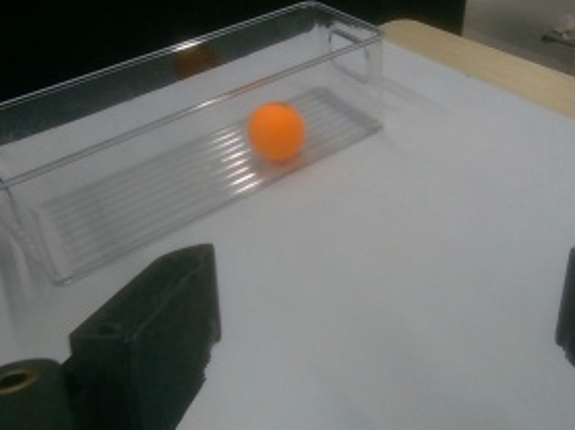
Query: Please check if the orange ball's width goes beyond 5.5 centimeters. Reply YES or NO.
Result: NO.
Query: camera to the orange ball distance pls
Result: Around 29.4 centimeters.
